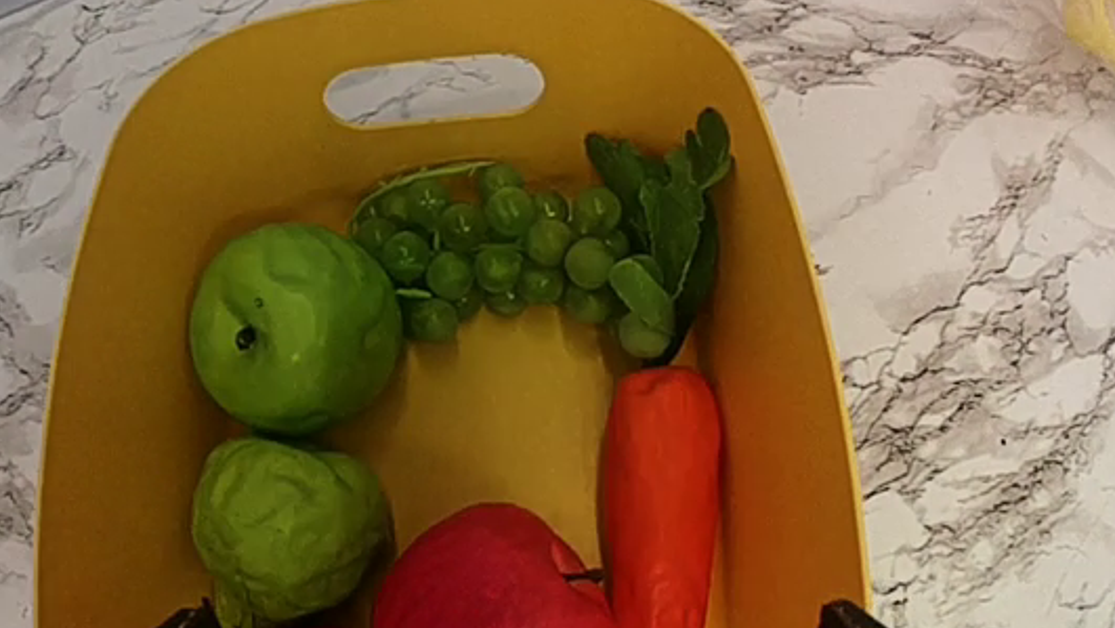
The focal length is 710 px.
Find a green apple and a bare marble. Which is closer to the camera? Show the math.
Green apple: pixel (297, 316), depth ≈ 22.1 cm
Bare marble: pixel (979, 173), depth ≈ 31.2 cm
Comparison: 22.1 < 31.2
Closer: green apple
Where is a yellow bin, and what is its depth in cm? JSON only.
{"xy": [232, 145], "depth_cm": 25.3}
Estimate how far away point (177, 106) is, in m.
0.224
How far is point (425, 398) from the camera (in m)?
0.284
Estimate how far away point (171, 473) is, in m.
0.224
